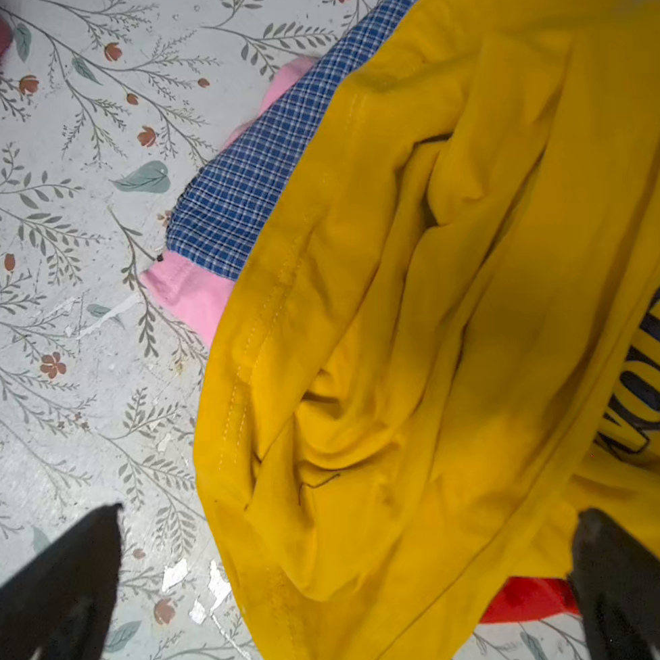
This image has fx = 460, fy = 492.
The forward distance from the fingertips along the gripper's pointing direction to the yellow shirt near [461, 299] is 9.6 centimeters.
